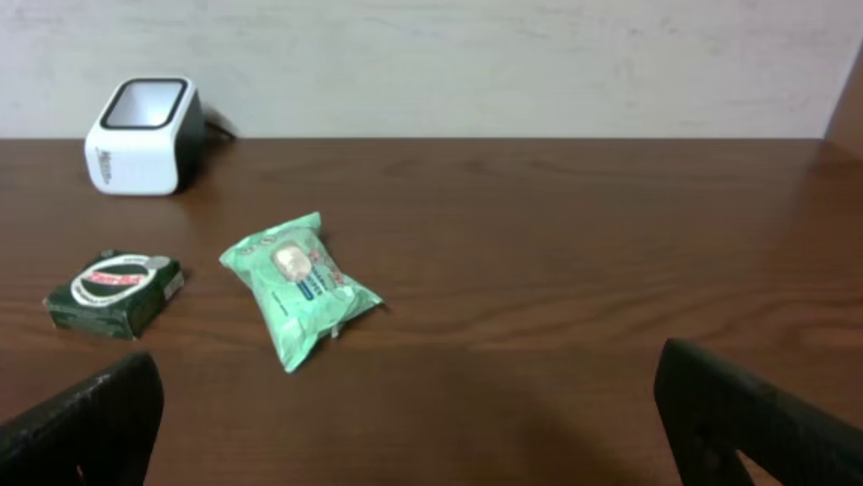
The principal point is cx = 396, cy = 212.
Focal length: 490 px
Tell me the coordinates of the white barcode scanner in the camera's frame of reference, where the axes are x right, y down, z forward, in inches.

-9.3, -2.7, 18.1

